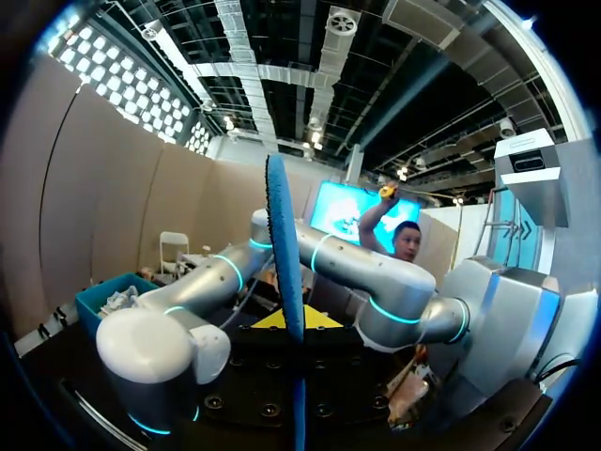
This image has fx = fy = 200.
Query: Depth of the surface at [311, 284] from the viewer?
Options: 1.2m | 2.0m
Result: 2.0m
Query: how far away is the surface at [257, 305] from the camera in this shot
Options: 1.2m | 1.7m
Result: 1.7m
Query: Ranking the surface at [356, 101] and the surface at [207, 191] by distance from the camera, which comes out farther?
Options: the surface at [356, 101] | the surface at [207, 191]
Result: the surface at [356, 101]
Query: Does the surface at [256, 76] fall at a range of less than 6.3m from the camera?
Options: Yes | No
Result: Yes
